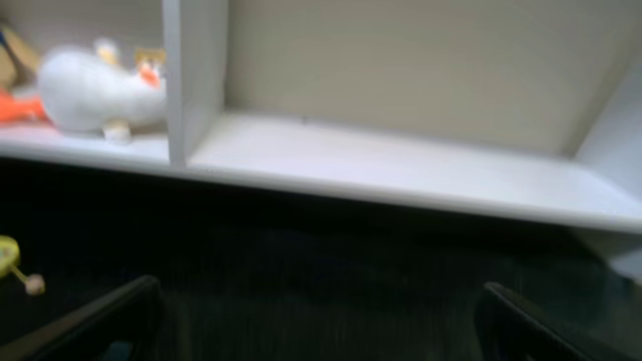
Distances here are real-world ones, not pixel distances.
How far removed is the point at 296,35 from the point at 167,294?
1.148ft

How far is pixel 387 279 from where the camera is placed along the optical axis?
0.34 metres

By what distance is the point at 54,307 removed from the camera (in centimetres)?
25.8

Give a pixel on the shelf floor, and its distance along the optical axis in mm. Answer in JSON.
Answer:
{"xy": [402, 164], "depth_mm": 383}

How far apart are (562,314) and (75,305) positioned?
458mm

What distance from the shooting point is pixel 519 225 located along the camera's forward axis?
480 millimetres

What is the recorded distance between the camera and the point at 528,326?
0.08 meters

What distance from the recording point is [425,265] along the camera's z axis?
372mm

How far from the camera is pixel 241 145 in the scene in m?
0.35

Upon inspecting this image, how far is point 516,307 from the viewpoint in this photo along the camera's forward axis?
81 mm

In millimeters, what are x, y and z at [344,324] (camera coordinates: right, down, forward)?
(22, 124, 288)

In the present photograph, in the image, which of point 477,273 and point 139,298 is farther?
point 477,273

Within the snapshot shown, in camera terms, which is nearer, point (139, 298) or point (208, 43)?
point (139, 298)

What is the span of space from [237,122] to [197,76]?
0.10 metres

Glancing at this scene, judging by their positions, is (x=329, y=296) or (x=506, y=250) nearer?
(x=329, y=296)

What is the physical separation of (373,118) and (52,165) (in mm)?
440

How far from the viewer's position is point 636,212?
38.3 centimetres

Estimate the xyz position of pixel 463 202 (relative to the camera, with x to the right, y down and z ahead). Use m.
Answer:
(0.148, 0.019, 0.335)
